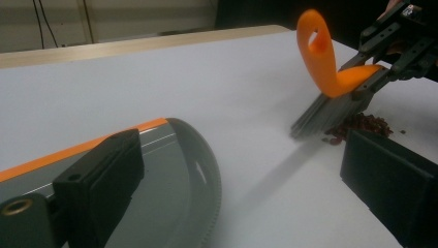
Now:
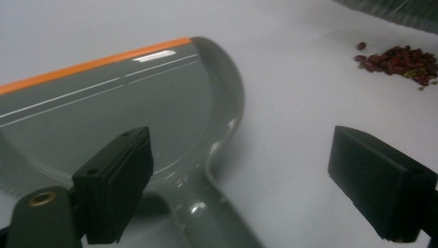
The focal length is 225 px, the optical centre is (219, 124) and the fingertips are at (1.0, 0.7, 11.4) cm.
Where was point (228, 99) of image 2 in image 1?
[206, 180]
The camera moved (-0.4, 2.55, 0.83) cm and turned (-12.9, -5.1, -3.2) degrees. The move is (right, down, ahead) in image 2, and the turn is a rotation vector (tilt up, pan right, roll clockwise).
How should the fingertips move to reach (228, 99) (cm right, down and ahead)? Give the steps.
In image 1: (206, 180)
Lens distortion: small
Corrected for the turn = (206, 180) rotated by (12.9, 5.1, 3.2) degrees = (225, 128)
Shift in y = 128 - 99 = 29 px
Pixels from centre = 128 - 124 = 4 px
Depth = (focal length * move down - pixels from centre * move ahead) / shift = (225 * 2.55 - 4 * 0.83) / 29 = (573.75 - 3.32) / 29 = 570.43 / 29 = 19.7 cm
Right of the camera = (x - centre x) * depth / focal length = (228 - 219) * 19.7 / 225 = 0.8 cm
Down from the camera = (y - centre y) * depth / focal length = (99 - 124) * 19.7 / 225 = -2.2 cm
From the fingertips = (right, down, depth) - fingertips = (0.8, -2.2, 19.7) - (1.0, 0.7, 11.4) = (-0.2, -2.9, 8.3) cm
Would the fingertips close on that exact spot? no
